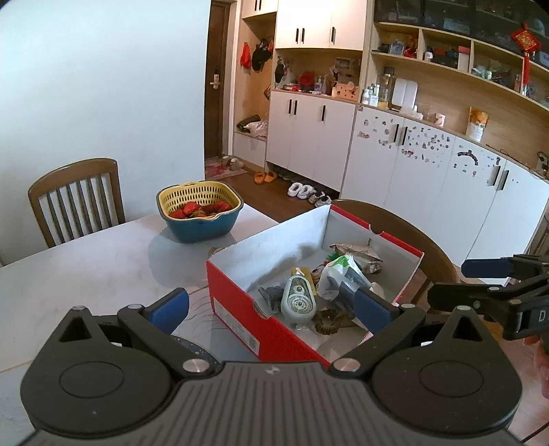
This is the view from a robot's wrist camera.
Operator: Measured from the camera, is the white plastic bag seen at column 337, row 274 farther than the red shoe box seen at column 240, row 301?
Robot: Yes.
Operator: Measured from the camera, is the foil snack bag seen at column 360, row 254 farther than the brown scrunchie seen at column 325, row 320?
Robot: Yes.
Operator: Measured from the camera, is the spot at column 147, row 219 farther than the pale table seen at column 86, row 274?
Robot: Yes.
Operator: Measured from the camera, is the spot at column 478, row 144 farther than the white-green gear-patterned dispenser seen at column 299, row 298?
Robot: Yes.
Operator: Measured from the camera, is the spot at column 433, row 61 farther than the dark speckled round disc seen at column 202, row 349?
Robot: Yes.
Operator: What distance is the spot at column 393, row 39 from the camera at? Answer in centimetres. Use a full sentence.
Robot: In camera coordinates, the spot at column 393, row 39 has a depth of 152.7 cm.
